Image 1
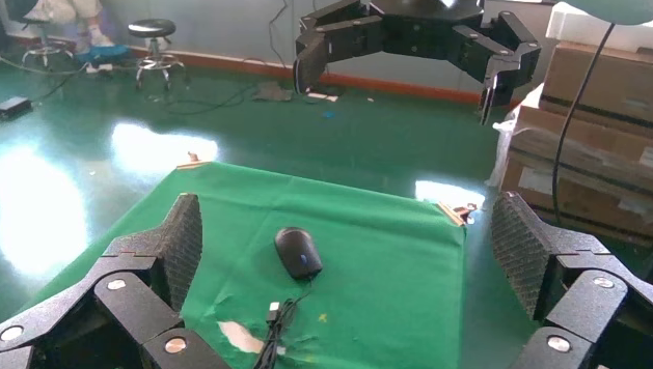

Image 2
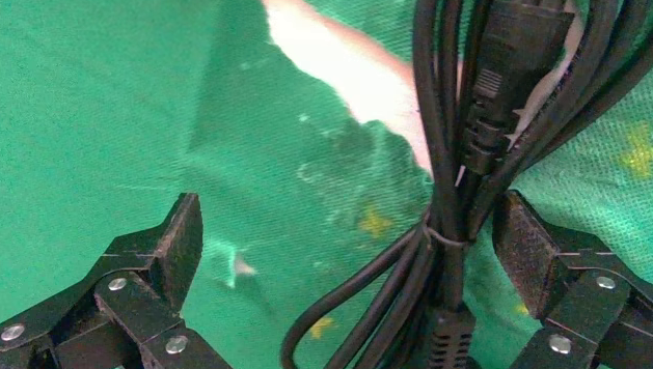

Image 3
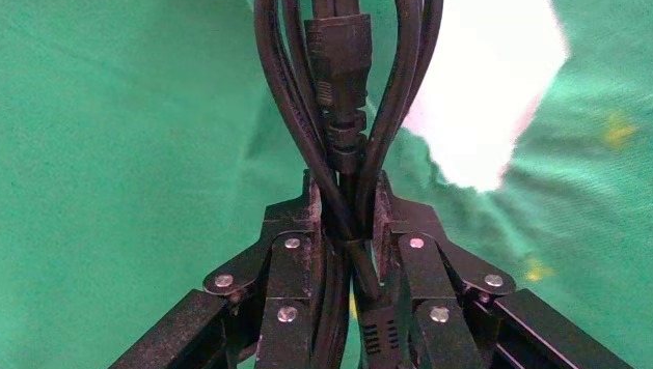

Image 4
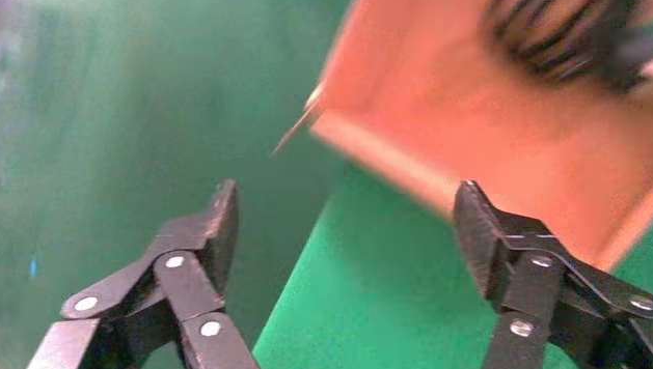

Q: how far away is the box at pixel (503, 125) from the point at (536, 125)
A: They're about 1.8 centimetres apart.
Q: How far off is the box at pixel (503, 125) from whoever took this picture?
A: Roughly 26.5 centimetres from the viewpoint.
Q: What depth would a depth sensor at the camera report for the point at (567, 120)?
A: 24.6 centimetres, roughly.
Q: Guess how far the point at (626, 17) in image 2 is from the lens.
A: Its depth is about 11.3 centimetres.
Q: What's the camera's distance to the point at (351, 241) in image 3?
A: I'd estimate 14.8 centimetres.
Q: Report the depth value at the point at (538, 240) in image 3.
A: It's about 21.9 centimetres away.
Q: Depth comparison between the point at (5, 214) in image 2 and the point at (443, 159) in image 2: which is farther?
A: The point at (5, 214) in image 2.
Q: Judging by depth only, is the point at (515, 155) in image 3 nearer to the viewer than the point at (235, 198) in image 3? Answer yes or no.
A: Yes
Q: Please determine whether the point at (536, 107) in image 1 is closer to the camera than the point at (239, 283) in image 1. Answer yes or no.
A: No
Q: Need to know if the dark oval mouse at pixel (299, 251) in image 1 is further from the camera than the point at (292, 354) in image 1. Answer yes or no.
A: Yes
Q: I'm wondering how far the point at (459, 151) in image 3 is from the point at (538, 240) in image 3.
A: It comes to 5.8 centimetres.
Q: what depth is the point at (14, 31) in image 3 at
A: Somewhere near 25.3 centimetres.
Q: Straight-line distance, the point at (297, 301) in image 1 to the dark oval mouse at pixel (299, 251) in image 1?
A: Around 7.7 centimetres, point to point.
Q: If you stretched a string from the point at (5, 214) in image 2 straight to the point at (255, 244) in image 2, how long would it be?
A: Estimated: 14.1 centimetres.
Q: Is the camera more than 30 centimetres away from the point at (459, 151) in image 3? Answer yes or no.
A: No
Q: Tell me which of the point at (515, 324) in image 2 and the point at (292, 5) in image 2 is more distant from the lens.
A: The point at (515, 324) in image 2.
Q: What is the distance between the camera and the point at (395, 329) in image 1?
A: It's 60.1 centimetres away.
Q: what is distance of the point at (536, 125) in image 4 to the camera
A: Roughly 25.5 centimetres from the viewpoint.
